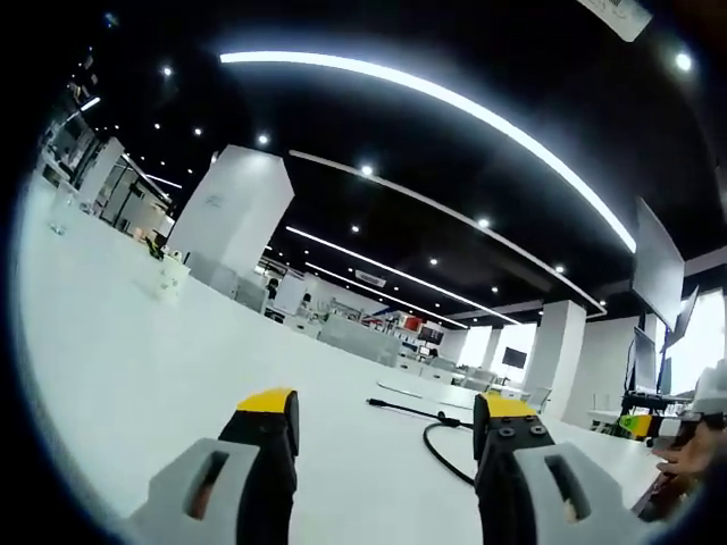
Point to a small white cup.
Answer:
[170,276]

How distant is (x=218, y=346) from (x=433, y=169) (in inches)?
115.64

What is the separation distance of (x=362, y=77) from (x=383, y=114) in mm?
499

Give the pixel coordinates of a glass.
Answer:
(59, 214)

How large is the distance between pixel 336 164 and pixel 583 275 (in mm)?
4308

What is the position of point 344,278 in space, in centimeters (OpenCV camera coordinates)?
(-84.2, 0.1, 537.0)

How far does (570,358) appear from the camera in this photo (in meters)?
3.139

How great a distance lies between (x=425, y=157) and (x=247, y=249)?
2.543 m

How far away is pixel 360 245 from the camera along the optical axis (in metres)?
5.198

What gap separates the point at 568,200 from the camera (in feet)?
6.860

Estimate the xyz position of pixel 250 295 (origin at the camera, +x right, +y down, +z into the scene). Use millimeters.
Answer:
(-1405, 182, 2278)

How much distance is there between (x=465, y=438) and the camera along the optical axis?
0.973 feet

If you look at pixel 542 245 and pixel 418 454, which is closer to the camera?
pixel 418 454

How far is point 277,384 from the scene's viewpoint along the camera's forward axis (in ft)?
0.920

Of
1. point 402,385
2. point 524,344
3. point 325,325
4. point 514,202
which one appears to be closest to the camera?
point 402,385

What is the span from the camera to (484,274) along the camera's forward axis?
4.479m

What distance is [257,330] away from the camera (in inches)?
24.11

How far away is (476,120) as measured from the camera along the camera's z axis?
181.1cm

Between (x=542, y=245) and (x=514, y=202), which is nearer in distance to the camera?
(x=514, y=202)
